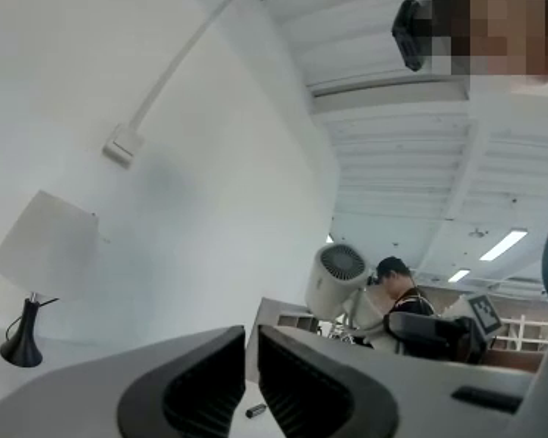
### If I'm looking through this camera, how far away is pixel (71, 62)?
0.382 meters

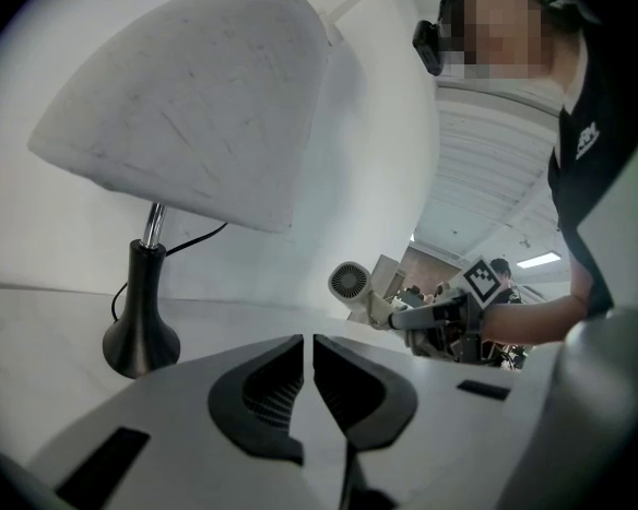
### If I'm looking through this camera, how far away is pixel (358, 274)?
0.270 meters

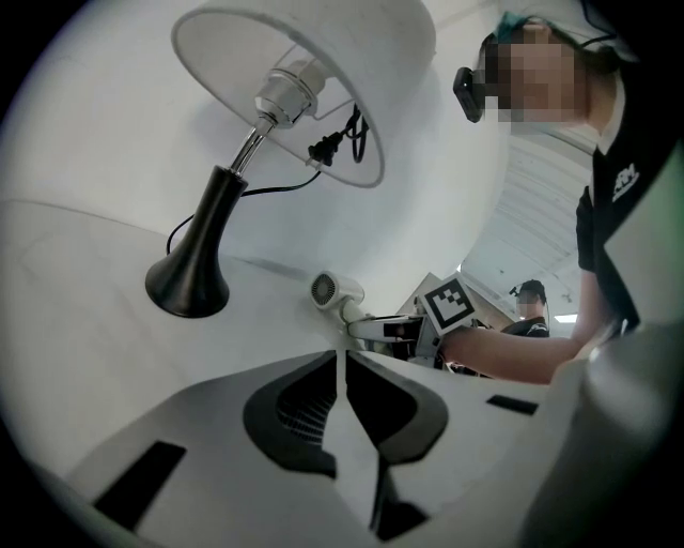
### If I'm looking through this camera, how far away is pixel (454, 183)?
0.570 meters

